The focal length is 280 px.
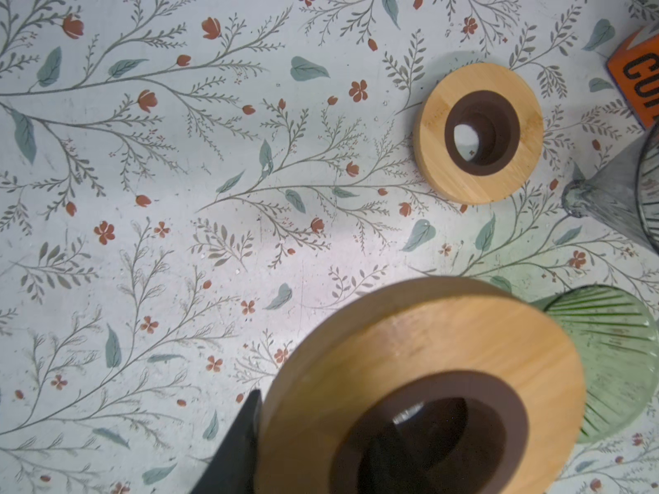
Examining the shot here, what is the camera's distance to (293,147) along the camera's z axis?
0.23 metres

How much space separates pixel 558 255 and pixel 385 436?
27.6cm

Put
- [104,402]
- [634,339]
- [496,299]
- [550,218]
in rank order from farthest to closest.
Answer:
[550,218] → [104,402] → [634,339] → [496,299]

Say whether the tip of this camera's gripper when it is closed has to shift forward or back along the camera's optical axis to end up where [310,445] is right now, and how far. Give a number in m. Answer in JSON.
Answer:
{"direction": "back", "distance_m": 0.025}

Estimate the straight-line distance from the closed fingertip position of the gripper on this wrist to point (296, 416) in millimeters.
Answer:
31

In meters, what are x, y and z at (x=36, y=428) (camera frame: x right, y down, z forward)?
(-0.248, 0.143, 0.217)

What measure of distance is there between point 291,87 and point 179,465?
31.9cm

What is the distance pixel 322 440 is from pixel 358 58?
0.25 m

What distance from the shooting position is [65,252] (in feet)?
0.70

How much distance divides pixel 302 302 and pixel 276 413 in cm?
17.5

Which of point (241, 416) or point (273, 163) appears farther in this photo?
point (273, 163)

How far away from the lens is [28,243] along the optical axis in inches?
8.19

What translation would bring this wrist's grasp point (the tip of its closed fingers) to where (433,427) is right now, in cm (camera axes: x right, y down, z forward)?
(4.4, 0.9, 0.8)

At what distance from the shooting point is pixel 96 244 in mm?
215

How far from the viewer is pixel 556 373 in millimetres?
81

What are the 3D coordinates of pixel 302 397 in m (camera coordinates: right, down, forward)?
(-0.007, 0.033, 0.065)

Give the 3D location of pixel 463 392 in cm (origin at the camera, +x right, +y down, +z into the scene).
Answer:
(3.5, 3.5, 7.5)

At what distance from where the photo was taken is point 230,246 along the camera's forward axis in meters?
0.23

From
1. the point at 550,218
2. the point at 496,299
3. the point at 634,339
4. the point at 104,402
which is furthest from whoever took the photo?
the point at 550,218

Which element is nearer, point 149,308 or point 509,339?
point 509,339

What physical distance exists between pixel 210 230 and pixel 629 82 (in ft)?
1.23

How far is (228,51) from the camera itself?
0.721 ft

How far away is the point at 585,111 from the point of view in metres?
0.26

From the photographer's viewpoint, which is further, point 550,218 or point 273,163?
point 550,218

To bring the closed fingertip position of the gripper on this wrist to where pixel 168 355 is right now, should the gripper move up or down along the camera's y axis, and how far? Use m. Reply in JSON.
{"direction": "down", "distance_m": 0.035}

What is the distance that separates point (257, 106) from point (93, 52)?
0.13m

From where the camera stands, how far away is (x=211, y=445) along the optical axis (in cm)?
23.7
